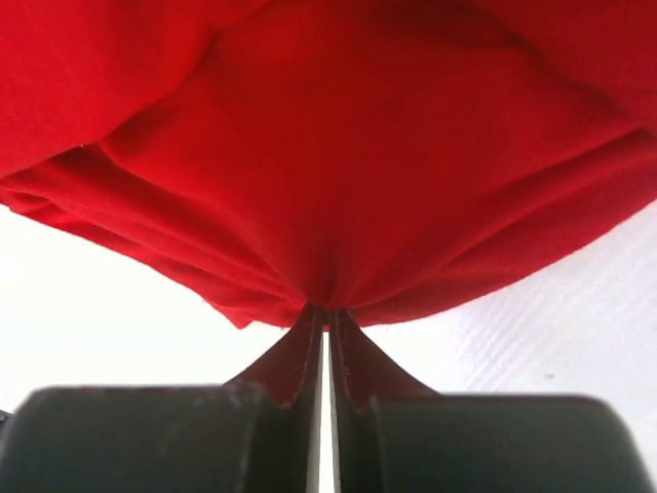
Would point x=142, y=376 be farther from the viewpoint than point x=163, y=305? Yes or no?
Yes
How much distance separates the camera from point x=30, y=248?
21.4 centimetres
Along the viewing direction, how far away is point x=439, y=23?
11.0 centimetres
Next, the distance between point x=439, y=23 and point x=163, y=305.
17.3 centimetres
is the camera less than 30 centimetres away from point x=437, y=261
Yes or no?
Yes
